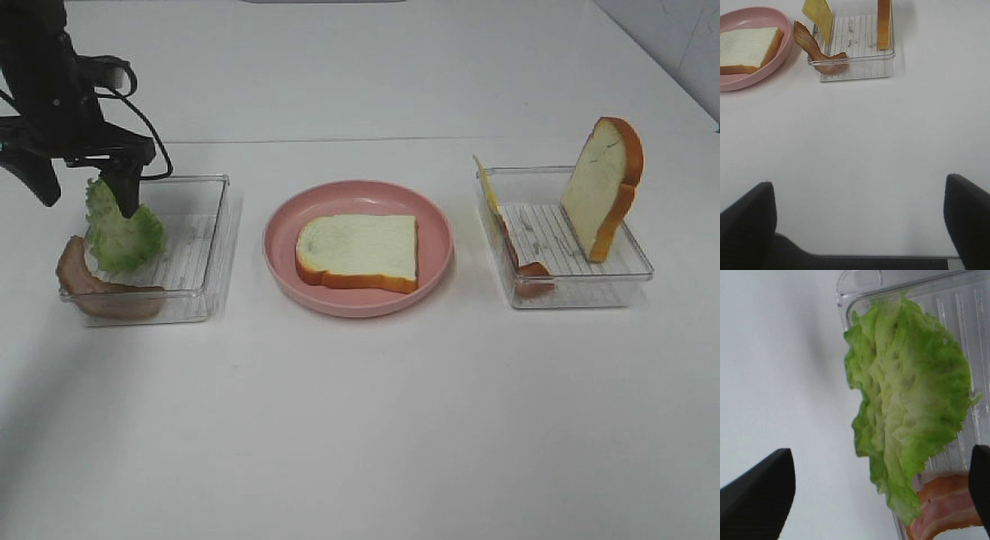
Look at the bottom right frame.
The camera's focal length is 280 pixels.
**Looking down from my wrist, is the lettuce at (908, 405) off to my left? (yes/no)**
No

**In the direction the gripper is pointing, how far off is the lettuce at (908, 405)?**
0.052 metres in the pointing direction.

